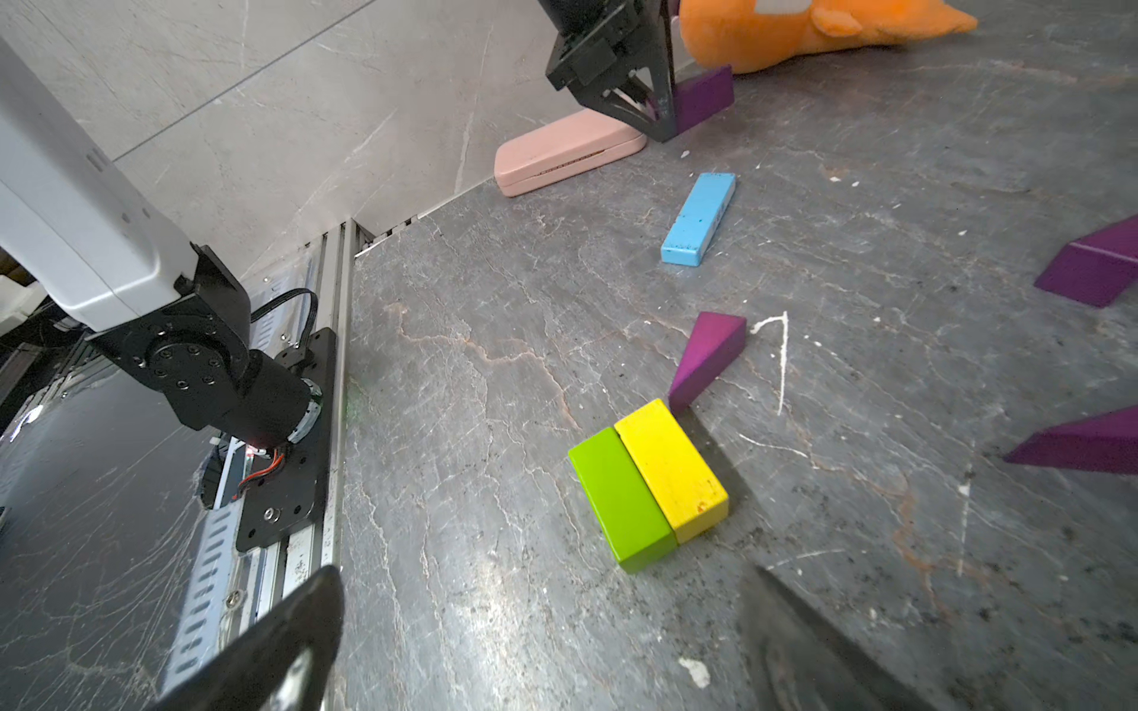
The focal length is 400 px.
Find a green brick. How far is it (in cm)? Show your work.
Location: (634, 524)
Endpoints: (596, 514), (646, 485)
Span in pixels = sqrt((646 - 596)**2 + (514 - 485)**2) = 58 px
Real span ~ 2.8 cm
Depth = focal length * real span / span in pixels = 400 * 2.8 / 58 = 19.3 cm
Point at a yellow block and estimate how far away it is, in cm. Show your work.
Location: (677, 475)
Endpoints: (647, 484), (699, 454)
Span in pixels = sqrt((699 - 647)**2 + (484 - 454)**2) = 60 px
Real span ~ 2.9 cm
Depth = focal length * real span / span in pixels = 400 * 2.9 / 60 = 19.3 cm
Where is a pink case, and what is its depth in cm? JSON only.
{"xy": [582, 141], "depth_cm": 40.4}
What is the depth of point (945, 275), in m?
0.232
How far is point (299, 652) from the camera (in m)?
0.077
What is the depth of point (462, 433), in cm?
29.1
